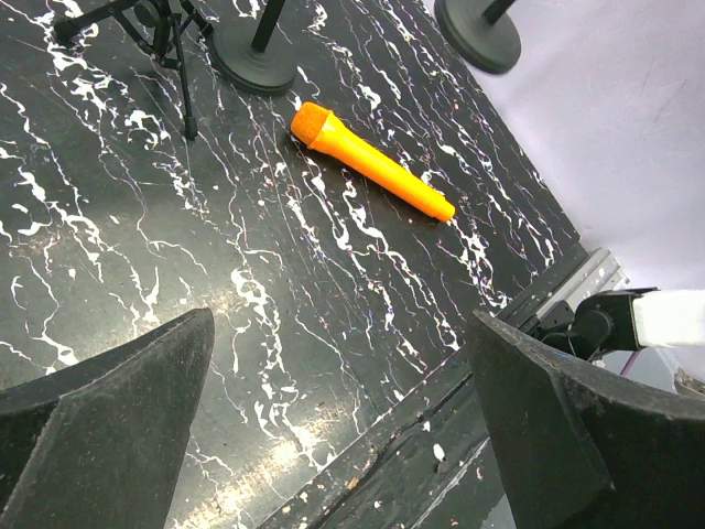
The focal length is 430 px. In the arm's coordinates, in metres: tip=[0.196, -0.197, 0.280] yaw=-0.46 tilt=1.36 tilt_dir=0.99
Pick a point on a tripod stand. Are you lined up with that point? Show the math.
Tripod stand: at (160, 21)
Where the gripper would land if lowered straight down: (189, 410)
Gap right in the image ≈ -0.094 m
Gap up in the image ≈ 0.332 m
Image right, in the arm's axes = (cos(yaw), sin(yaw)) = (cos(-0.46), sin(-0.46)) = (0.896, -0.444)
Image up, in the arm's axes = (-sin(yaw), cos(yaw)) = (0.444, 0.896)
Move = gap right × image right + gap up × image up = -0.094 × (0.896, -0.444) + 0.332 × (0.444, 0.896) = (0.063, 0.339) m
Goal = tip + move = (0.196, -0.197) + (0.063, 0.339) = (0.259, 0.142) m
Distance to move = √(0.063² + 0.339²) = 0.345 m
Lined up (within 0.02 m)? 0.345 ≥ 0.02, so no
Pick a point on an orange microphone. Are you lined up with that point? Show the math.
Orange microphone: at (316, 126)
Where the gripper would land if lowered straight down: (189, 410)
Gap right in the image ≈ 0.082 m
Gap up in the image ≈ 0.304 m
Image right, in the arm's axes = (cos(yaw), sin(yaw)) = (cos(-0.46), sin(-0.46)) = (0.896, -0.444)
Image up, in the arm's axes = (-sin(yaw), cos(yaw)) = (0.444, 0.896)
Move = gap right × image right + gap up × image up = 0.082 × (0.896, -0.444) + 0.304 × (0.444, 0.896) = (0.208, 0.236) m
Goal = tip + move = (0.196, -0.197) + (0.208, 0.236) = (0.404, 0.039) m
Distance to move = √(0.208² + 0.236²) = 0.315 m
Lined up (within 0.02 m)? 0.315 ≥ 0.02, so no
